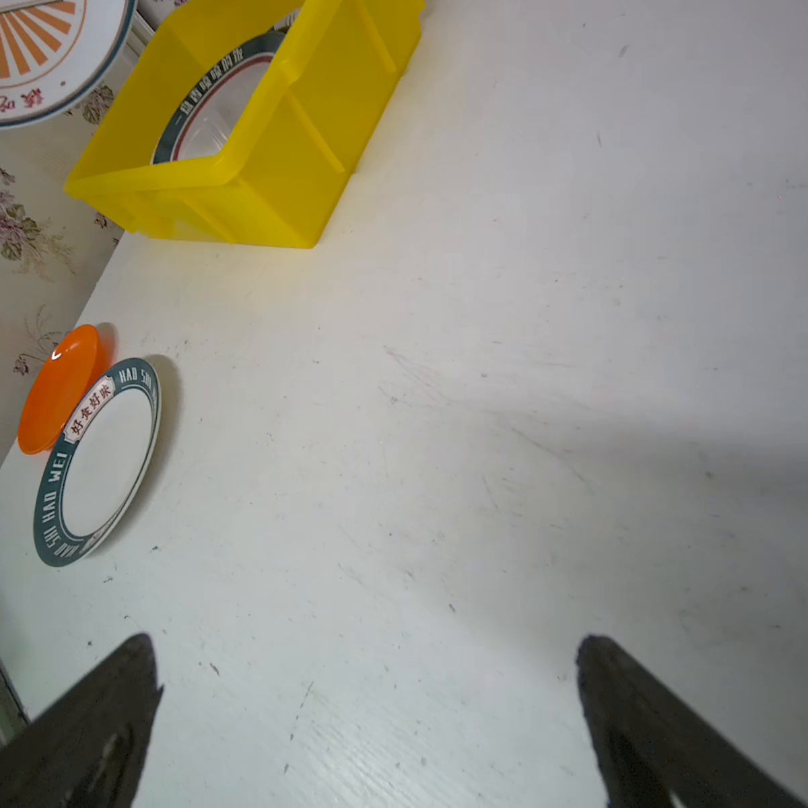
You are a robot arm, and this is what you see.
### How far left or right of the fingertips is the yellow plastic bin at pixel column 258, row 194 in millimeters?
69 mm to the left

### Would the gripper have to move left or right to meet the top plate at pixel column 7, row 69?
left

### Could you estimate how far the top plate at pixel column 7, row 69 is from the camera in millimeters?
approx. 272 mm

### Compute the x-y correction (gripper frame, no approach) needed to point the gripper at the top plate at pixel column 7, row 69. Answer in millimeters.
211 mm to the left, then 132 mm up

